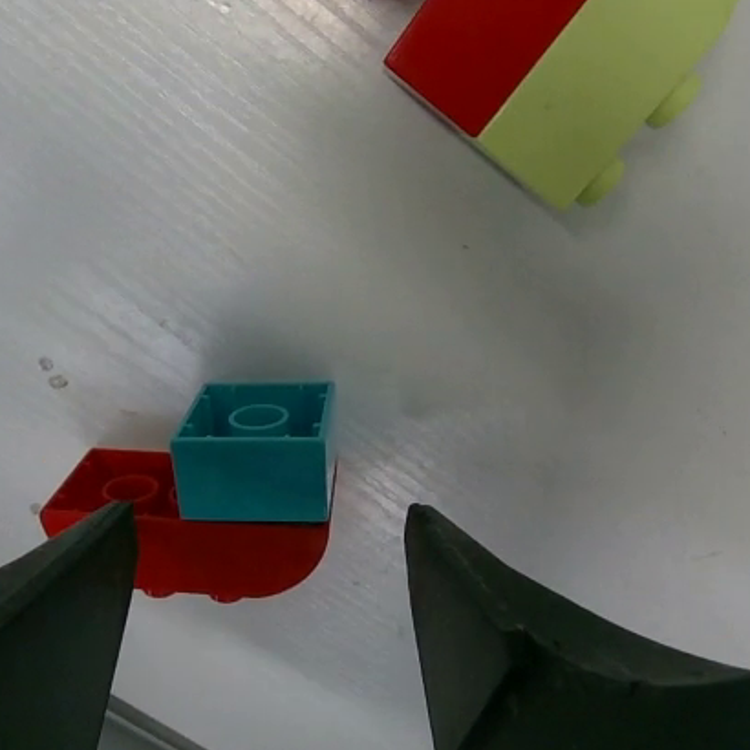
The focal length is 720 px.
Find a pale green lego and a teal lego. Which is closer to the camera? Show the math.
Pale green lego: at (615, 72), depth ≈ 10.9 cm
Teal lego: at (253, 452), depth ≈ 14.2 cm
Depths: 10.9 < 14.2
Closer: pale green lego
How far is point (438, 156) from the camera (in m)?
0.145
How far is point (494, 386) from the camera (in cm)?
16.4
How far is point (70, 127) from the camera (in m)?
0.150
